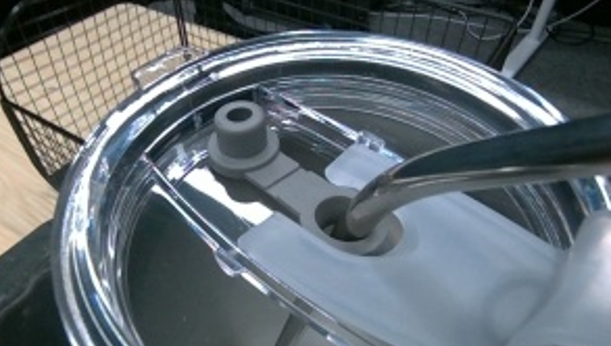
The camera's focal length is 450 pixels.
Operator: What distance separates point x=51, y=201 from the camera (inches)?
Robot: 15.8
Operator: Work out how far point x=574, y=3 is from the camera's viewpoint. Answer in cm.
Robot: 186.1
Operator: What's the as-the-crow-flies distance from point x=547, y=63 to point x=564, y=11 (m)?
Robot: 0.276
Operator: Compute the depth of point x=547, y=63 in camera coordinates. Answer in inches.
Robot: 70.3
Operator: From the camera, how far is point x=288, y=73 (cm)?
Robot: 10.7
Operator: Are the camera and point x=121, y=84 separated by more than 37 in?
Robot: no
